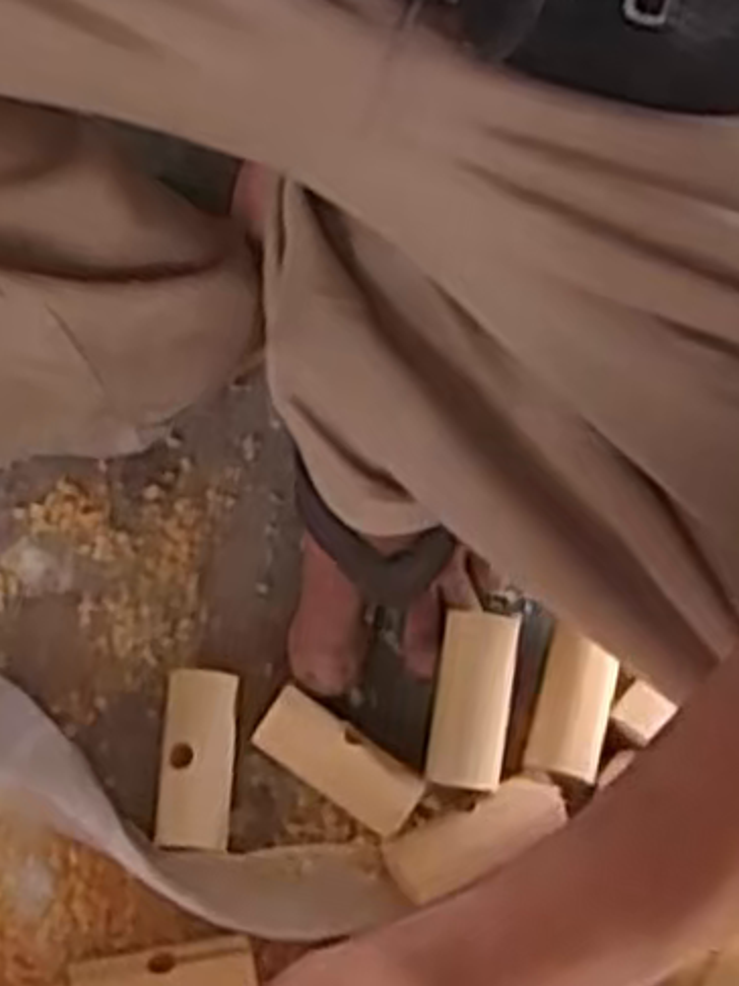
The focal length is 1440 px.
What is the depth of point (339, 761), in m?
0.61
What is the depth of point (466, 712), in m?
0.60
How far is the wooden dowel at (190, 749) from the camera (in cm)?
61.3
